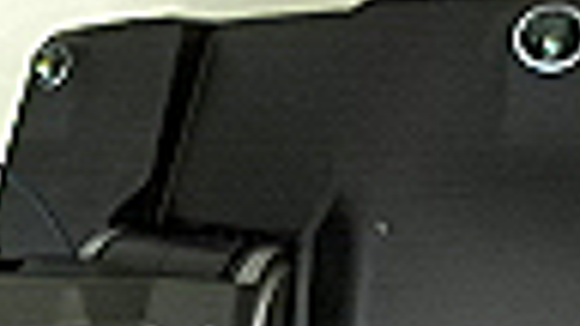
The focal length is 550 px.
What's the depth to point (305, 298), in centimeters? About 41.4 cm.
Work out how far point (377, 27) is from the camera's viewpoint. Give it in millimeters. About 478 mm.
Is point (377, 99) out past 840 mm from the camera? Nope.
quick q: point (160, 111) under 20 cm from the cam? Nope.
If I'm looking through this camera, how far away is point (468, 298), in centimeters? About 41.2 cm.
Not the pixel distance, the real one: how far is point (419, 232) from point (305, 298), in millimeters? About 103 mm.
